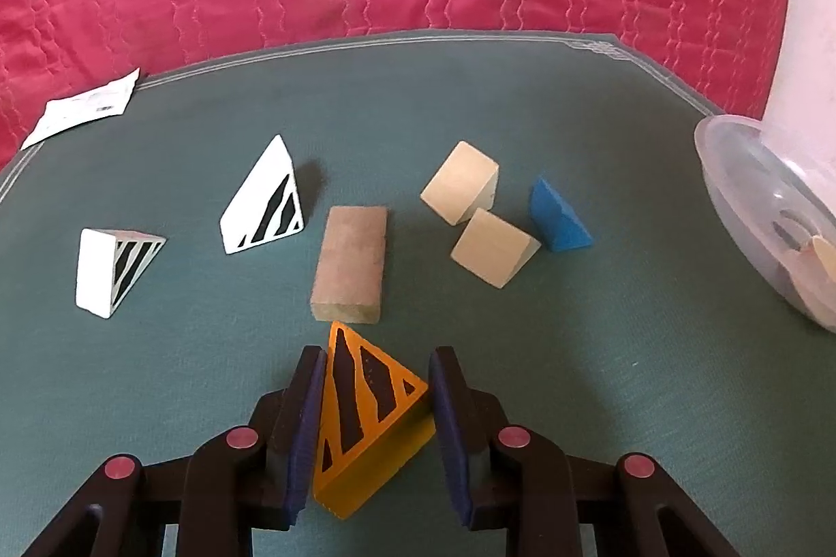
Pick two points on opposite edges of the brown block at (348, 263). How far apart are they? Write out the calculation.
Physical size ≈ 2.8 cm
Edges: (319, 261), (383, 266)
Size in pixels = √((383 - 319)² + (266 - 261)²) = 64 px
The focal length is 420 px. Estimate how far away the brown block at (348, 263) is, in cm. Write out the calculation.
Distance from the camera = focal length · physical size / size in pixels = 420 · 2.8 / 64 = 18.4 cm
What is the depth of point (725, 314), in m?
0.16
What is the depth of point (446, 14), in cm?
45.6
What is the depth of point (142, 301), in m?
0.18
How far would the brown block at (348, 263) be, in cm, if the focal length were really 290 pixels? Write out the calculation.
Distance from the camera = focal length · physical size / size in pixels = 290 · 2.8 / 64 = 12.7 cm
